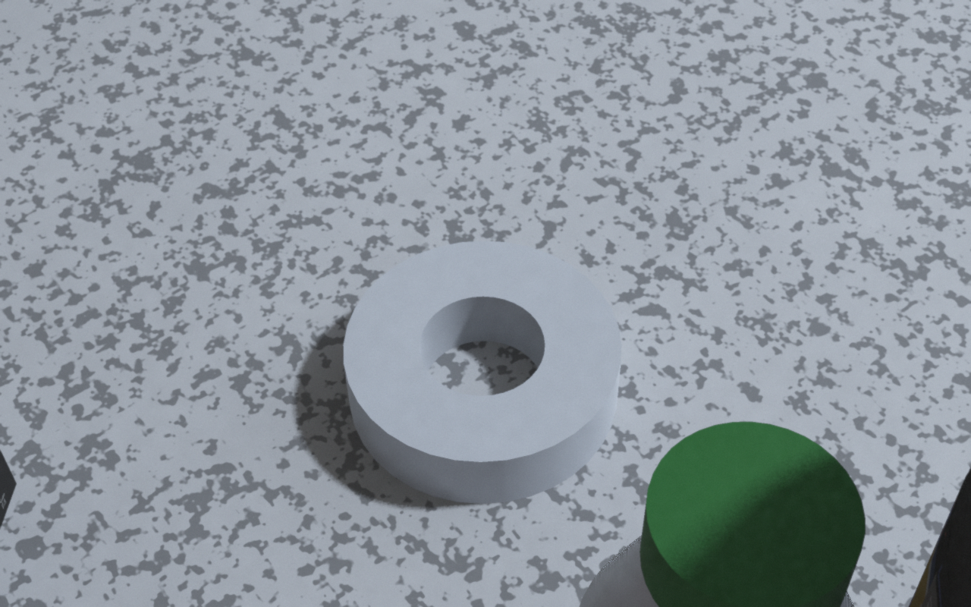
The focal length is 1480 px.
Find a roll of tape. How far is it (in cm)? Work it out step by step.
Pixel: (486, 429)
Edge pixels: (345, 372), (619, 372)
Size in pixels = 619 − 345 = 274 px
Real size ≈ 6.9 cm
Distance = focal length × real size ÷ size in pixels = 1480 × 6.9 ÷ 274 = 37.3 cm
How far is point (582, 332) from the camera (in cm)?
37.9
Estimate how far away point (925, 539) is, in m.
0.361
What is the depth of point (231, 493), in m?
0.373
